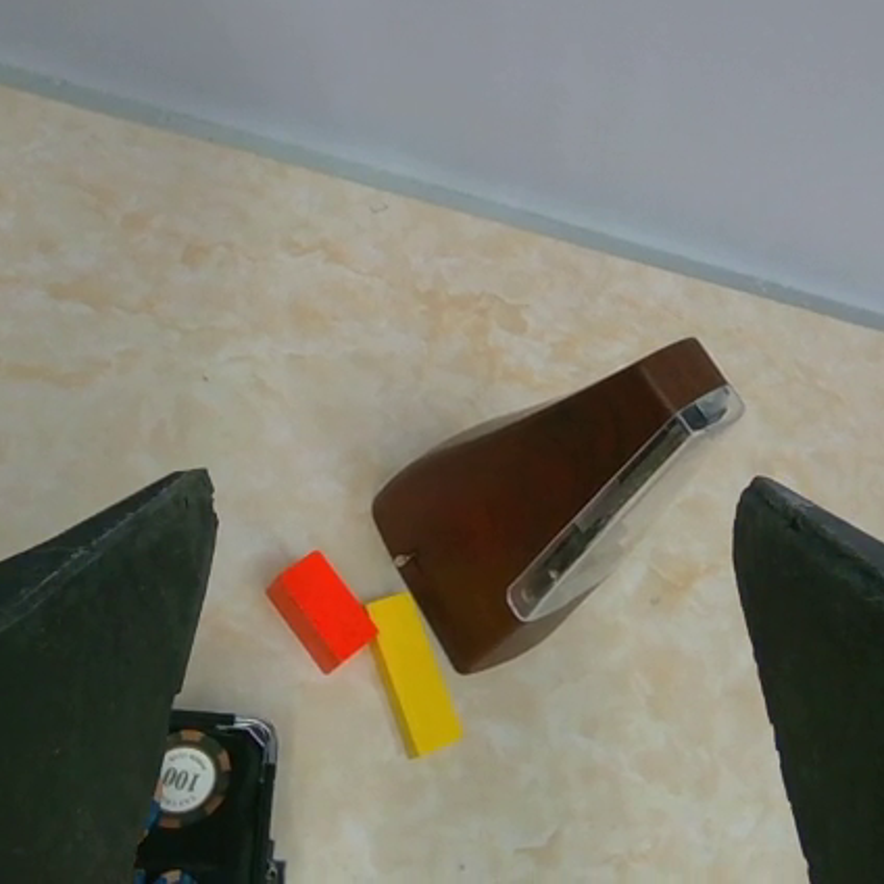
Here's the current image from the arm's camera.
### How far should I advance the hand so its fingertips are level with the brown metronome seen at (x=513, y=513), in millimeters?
133 millimeters

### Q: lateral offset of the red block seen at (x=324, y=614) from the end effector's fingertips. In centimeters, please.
7 centimeters to the left

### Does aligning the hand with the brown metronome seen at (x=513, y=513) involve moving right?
Yes

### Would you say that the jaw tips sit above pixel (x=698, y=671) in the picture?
Yes

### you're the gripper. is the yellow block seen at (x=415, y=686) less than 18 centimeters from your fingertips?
No

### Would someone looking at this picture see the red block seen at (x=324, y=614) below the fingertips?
Yes

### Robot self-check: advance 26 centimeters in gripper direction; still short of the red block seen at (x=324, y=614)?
No

